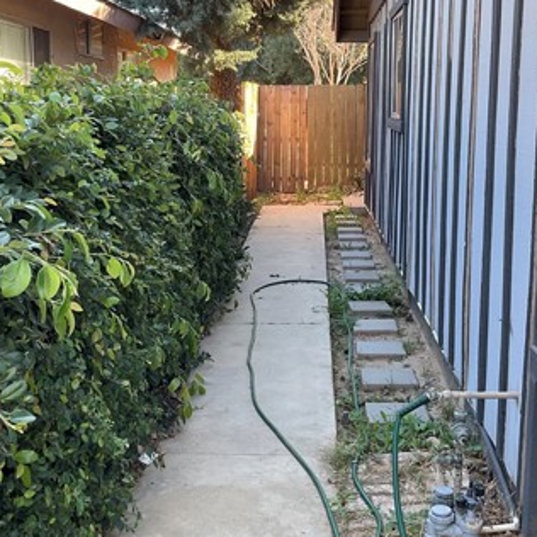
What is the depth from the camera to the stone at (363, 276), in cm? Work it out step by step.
Opposite edges: (342, 276), (379, 276)
Real size across the line of sight ≈ 32.9 cm
Size in pixels = 379 - 342 = 37 px
Focal length ≈ 910 px
Depth = focal length × real size / size in pixels = 910 × 32.9 / 37 = 809.2 cm
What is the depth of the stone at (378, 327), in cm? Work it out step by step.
Opposite edges: (353, 327), (397, 327)
Real size across the line of sight ≈ 30.7 cm
Size in pixels = 397 - 353 = 44 px
Depth = focal length × real size / size in pixels = 910 × 30.7 / 44 = 634.9 cm
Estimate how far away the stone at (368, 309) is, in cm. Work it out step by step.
Opposite edges: (349, 308), (392, 308)
Real size across the line of sight ≈ 33.0 cm
Size in pixels = 392 - 349 = 43 px
Depth = focal length × real size / size in pixels = 910 × 33.0 / 43 = 698.4 cm
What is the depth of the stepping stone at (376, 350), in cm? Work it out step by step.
Opposite edges: (354, 348), (405, 349)
Real size across the line of sight ≈ 31.8 cm
Size in pixels = √((405 - 354)² + (349 - 348)²) = 51 px
Depth = focal length × real size / size in pixels = 910 × 31.8 / 51 = 567.4 cm
